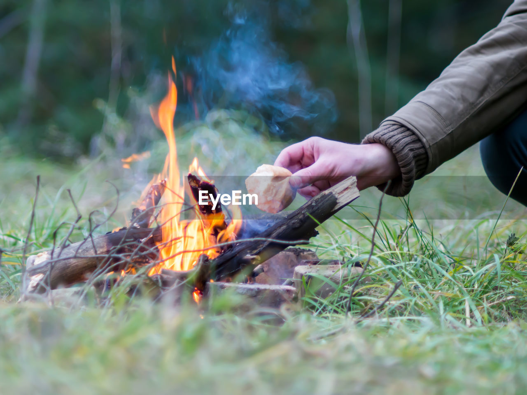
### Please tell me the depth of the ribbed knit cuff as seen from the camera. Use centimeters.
That's 86.5 cm.

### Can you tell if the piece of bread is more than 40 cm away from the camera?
Yep

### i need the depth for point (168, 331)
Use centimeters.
That's 56.2 cm.

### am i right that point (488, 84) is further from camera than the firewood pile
Yep

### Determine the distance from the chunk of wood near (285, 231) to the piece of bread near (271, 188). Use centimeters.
Just about 6.5 cm.

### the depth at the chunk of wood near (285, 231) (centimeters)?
It's about 80.7 cm away.

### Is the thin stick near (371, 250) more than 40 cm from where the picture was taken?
Yep

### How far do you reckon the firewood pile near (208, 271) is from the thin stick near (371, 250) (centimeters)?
Best guess: 20.3 cm.

